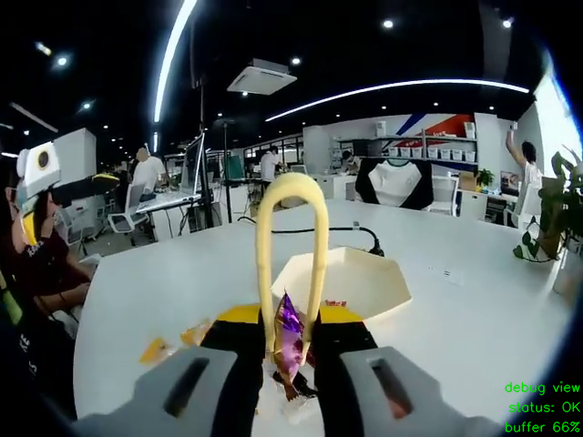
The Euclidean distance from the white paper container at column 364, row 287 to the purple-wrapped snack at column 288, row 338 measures 0.2 m.
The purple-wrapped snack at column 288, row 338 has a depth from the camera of 0.1 m.
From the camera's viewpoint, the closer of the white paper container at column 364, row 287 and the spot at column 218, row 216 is the white paper container at column 364, row 287.
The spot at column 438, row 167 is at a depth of 3.3 m.
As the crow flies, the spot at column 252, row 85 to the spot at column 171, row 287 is 3.4 m.
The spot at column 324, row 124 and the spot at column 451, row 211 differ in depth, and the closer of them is the spot at column 451, row 211.
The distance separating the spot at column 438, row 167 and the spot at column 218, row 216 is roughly 4.6 m.
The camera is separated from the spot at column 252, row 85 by 2.7 m.
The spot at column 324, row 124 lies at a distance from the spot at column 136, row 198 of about 5.6 m.
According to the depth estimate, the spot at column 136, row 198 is 1.8 m from the camera.
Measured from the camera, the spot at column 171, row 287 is 0.3 m away.
